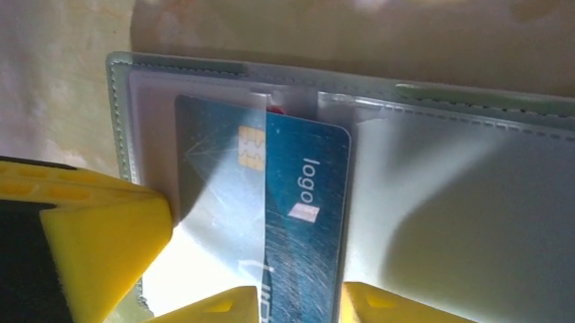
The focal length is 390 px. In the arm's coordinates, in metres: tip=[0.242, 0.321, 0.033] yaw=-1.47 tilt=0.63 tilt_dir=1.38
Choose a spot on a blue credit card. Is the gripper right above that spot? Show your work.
Blue credit card: at (306, 151)
Where the gripper would land: (323, 280)
Gap right in the image ≈ -0.003 m
Gap up in the image ≈ 0.036 m
Image right, in the arm's axes = (cos(yaw), sin(yaw)) = (cos(-1.47), sin(-1.47)) = (0.101, -0.995)
Image up, in the arm's axes = (-sin(yaw), cos(yaw)) = (0.995, 0.101)
Move = gap right * image right + gap up * image up = -0.003 * (0.101, -0.995) + 0.036 * (0.995, 0.101) = (0.036, 0.007) m
Goal = tip + move = (0.242, 0.321) + (0.036, 0.007) = (0.278, 0.328) m
Length of the move = sqrt(0.036^2 + 0.007^2) = 0.037 m
Lined up (within 0.02 m)? 0.037 >= 0.02, so no
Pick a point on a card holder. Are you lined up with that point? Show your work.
Card holder: at (480, 209)
Where the gripper would land: (323, 280)
Gap right in the image ≈ 0.035 m
Gap up in the image ≈ 0.027 m
Image right, in the arm's axes = (cos(yaw), sin(yaw)) = (cos(-1.47), sin(-1.47)) = (0.101, -0.995)
Image up, in the arm's axes = (-sin(yaw), cos(yaw)) = (0.995, 0.101)
Move = gap right * image right + gap up * image up = 0.035 * (0.101, -0.995) + 0.027 * (0.995, 0.101) = (0.030, -0.032) m
Goal = tip + move = (0.242, 0.321) + (0.030, -0.032) = (0.272, 0.289) m
Length of the move = sqrt(0.030^2 + (-0.032)^2) = 0.044 m
Lined up (within 0.02 m)? 0.044 >= 0.02, so no
